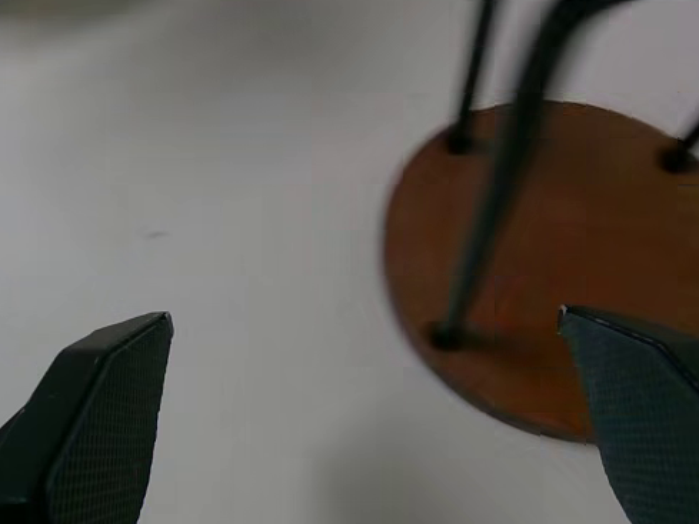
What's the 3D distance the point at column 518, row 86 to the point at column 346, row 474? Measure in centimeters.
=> 9.6 centimeters or so.
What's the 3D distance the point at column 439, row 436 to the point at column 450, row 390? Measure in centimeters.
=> 1.5 centimeters or so.
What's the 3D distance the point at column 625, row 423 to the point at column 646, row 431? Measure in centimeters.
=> 0.5 centimeters or so.
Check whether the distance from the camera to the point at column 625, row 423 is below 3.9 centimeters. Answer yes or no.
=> no
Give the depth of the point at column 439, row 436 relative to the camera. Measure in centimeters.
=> 14.3 centimeters, roughly.
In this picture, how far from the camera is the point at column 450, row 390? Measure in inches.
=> I'd estimate 6.1 inches.
